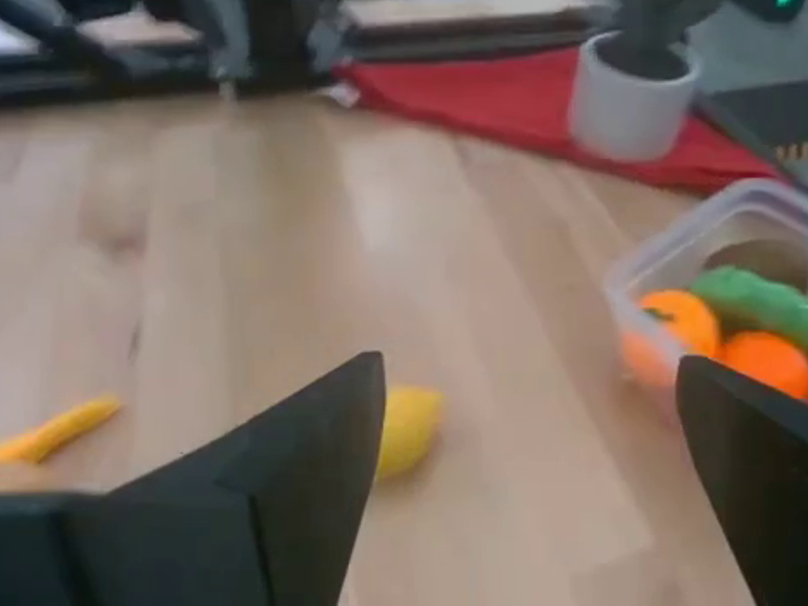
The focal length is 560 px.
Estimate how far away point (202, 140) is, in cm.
47.5
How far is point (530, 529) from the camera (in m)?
0.273
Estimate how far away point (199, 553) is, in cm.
4.6
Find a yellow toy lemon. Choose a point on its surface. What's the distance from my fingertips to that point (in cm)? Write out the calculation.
Where the fingertips would meet: at (540, 386), depth ≈ 10.9 cm
Yellow toy lemon: at (411, 415), depth ≈ 27.3 cm
Ahead = object depth − fingertip depth = 27.3 − 10.9 = 16.4 cm
Right of the fingertips ≈ -4.6 cm
Down from the fingertips ≈ 4.2 cm
Distance = √(ahead² + right² + down²) = √(16.4² + (-4.6)² + 4.2²) = 17.5 cm
